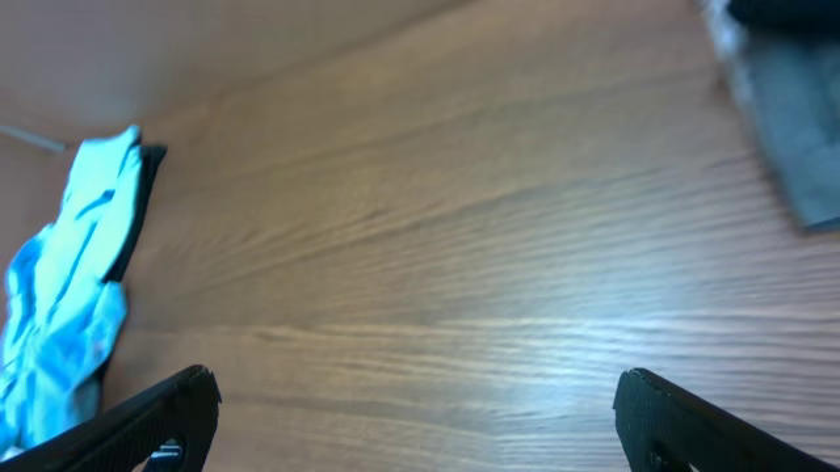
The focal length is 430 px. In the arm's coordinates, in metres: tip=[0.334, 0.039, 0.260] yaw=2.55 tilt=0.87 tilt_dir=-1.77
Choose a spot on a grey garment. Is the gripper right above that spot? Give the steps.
Grey garment: at (789, 63)
Spot straight below the gripper: (563, 393)
Offset right in the image ≈ 0.174 m
Offset up in the image ≈ 0.207 m
Image right, in the arm's axes = (cos(yaw), sin(yaw)) = (cos(2.55), sin(2.55)) = (-0.830, 0.558)
Image up, in the arm's axes = (-sin(yaw), cos(yaw)) = (-0.558, -0.830)
Move = offset right · image right + offset up · image up = 0.174 · (-0.830, 0.558) + 0.207 · (-0.558, -0.830) = (-0.260, -0.075) m
Goal = tip + move = (0.334, 0.039) + (-0.260, -0.075) = (0.074, -0.036) m
Distance to move = √((-0.260)² + (-0.075)²) = 0.271 m
Lined up (within 0.02 m)? 0.271 ≥ 0.02, so no
